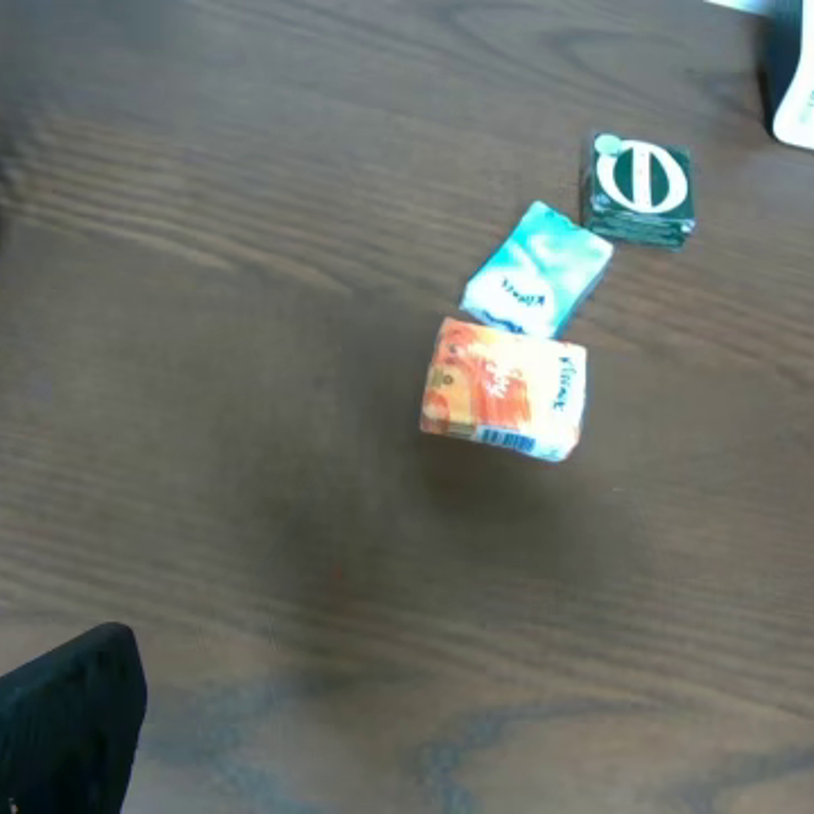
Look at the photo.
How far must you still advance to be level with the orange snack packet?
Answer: 9.4 in
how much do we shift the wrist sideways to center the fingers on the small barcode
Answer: right 0.5 in
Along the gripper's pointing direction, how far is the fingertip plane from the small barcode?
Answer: 9.2 in
